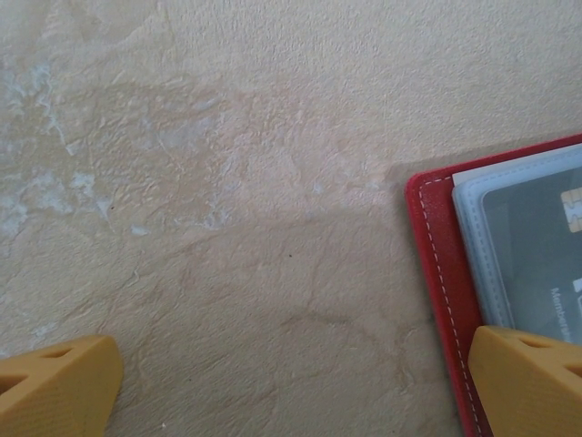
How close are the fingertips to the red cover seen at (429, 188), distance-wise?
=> around 5.6 centimeters
